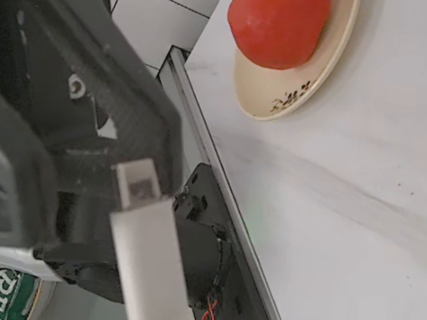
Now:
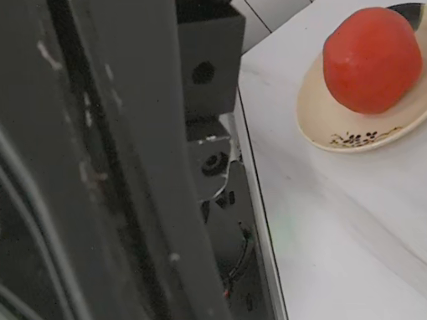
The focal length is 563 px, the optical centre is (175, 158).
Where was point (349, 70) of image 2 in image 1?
[254, 32]
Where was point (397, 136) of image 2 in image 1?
[323, 77]
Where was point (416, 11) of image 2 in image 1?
out of view
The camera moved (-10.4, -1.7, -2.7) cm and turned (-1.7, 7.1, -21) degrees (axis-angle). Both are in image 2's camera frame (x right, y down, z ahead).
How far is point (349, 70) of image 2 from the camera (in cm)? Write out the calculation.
Match in image 1: (254, 32)
Lens distortion: small, but non-square pixels can throw off triangulation
Estimated depth ~ 45.9 cm
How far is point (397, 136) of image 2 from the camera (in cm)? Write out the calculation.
Match in image 1: (323, 77)
Lens distortion: small, but non-square pixels can throw off triangulation
Estimated depth ~ 44.9 cm
